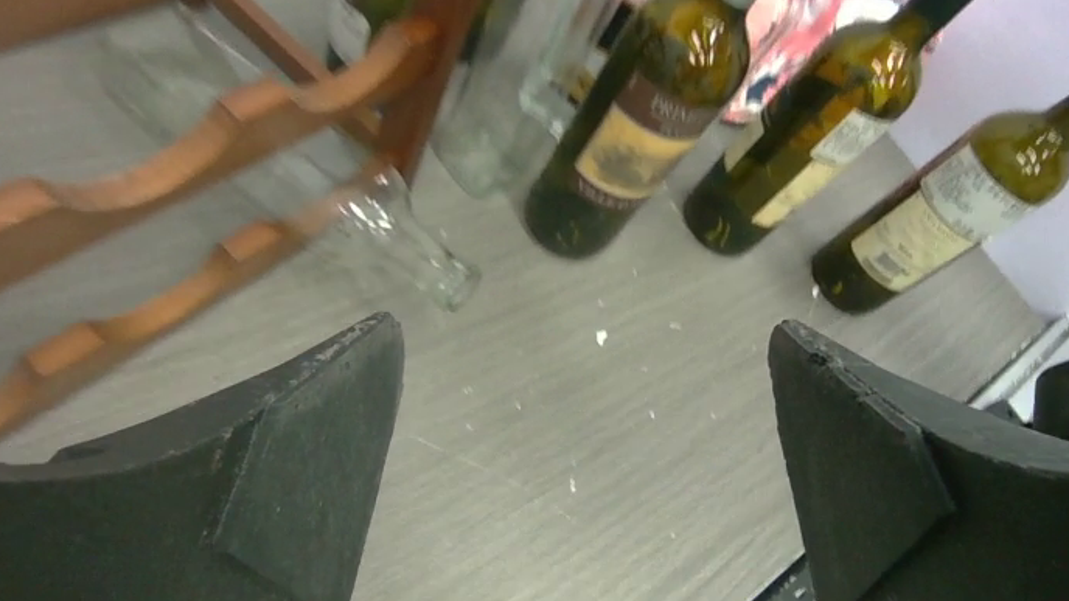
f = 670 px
To tow the labelled bottle @ (x=679, y=58) over to the wine bottle @ (x=999, y=171), which way should the robot drag it, left or right? right
If the image were flipped vertically, which would be further left, the labelled bottle @ (x=679, y=58) or the pale printed label @ (x=964, y=208)? the labelled bottle
